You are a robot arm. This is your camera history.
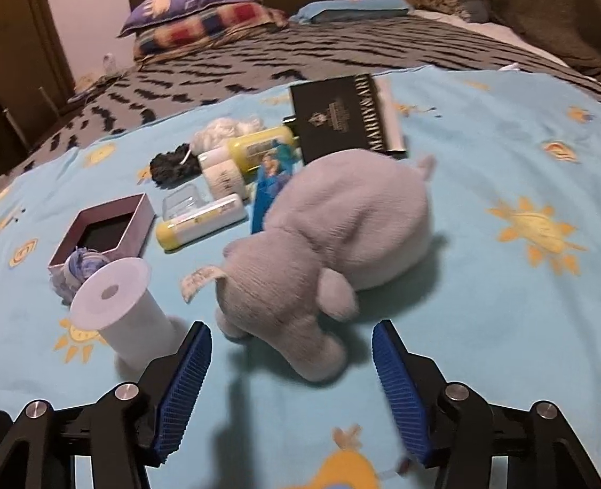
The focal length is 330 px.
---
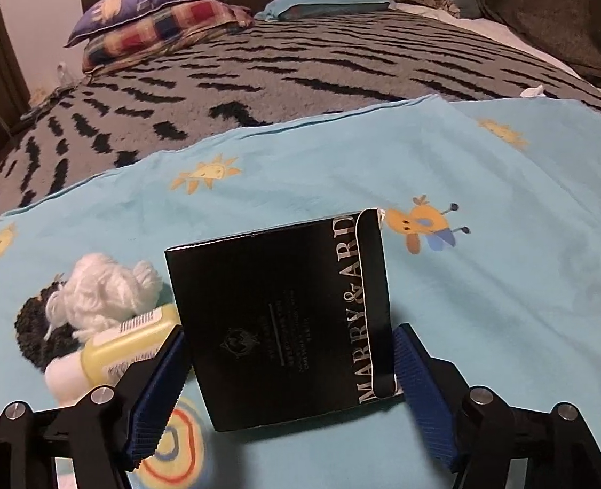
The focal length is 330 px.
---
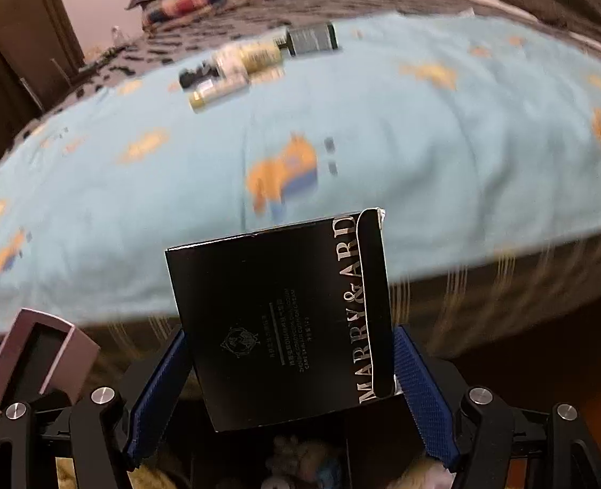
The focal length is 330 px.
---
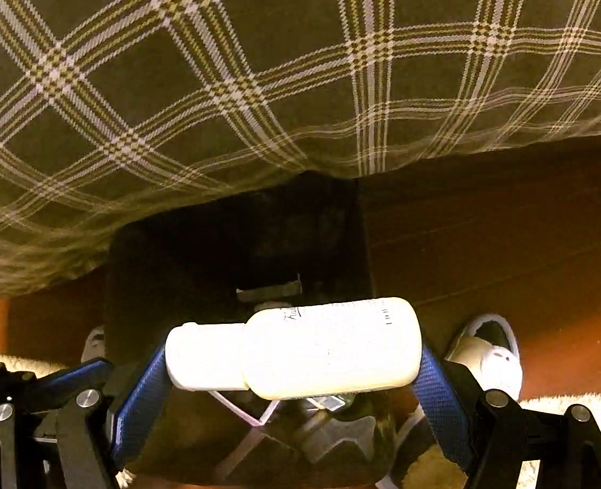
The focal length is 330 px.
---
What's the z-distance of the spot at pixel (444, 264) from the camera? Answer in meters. 0.358 metres.
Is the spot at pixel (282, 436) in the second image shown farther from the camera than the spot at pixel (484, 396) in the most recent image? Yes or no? Yes.
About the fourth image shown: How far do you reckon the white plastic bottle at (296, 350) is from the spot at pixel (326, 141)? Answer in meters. 0.063 metres.
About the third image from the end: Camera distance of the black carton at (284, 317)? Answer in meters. 0.106 metres.
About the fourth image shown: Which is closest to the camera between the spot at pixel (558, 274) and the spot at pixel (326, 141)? The spot at pixel (326, 141).
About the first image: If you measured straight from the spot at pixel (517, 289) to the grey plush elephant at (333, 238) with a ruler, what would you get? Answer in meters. 0.099 metres.
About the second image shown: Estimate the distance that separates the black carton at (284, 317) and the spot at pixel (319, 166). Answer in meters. 0.168 metres.
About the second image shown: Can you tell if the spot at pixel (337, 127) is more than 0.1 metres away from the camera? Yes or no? Yes.
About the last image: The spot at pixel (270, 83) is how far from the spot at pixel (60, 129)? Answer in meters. 0.055 metres.
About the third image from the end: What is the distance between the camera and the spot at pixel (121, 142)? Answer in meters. 0.402 metres.
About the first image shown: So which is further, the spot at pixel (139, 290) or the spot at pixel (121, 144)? The spot at pixel (121, 144).
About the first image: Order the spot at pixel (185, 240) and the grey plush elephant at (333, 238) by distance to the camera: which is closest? The grey plush elephant at (333, 238).
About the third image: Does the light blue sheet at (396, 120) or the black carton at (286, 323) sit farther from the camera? The light blue sheet.
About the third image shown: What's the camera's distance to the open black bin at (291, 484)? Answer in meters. 0.422 metres.
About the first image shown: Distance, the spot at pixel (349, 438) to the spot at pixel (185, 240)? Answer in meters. 0.169 metres.
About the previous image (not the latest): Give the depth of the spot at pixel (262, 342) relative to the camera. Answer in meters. 0.106 metres.
